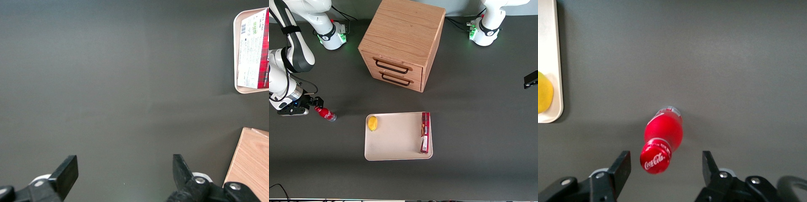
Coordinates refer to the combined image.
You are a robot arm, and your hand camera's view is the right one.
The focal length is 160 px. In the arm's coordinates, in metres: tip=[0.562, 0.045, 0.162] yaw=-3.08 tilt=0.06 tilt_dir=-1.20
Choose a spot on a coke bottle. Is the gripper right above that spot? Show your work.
Coke bottle: at (662, 136)
Spot straight below the gripper: (664, 156)
Offset right in the picture ~ -0.001 m
Offset up in the picture ~ 0.017 m
Picture right, in the arm's axes = (cos(yaw), sin(yaw)) = (cos(-3.08), sin(-3.08)) = (-0.998, -0.062)
Picture up, in the arm's axes = (-sin(yaw), cos(yaw)) = (0.062, -0.998)
Move = offset right * picture right + offset up * picture up = -0.001 * (-0.998, -0.062) + 0.017 * (0.062, -0.998) = (0.002, -0.017) m
Target = tip + move = (0.562, 0.045) + (0.002, -0.017) = (0.564, 0.028) m
Distance to move = sqrt(0.002**2 + (-0.017)**2) = 0.017 m
Lined up (within 0.02 m)? 0.017 < 0.02, so yes
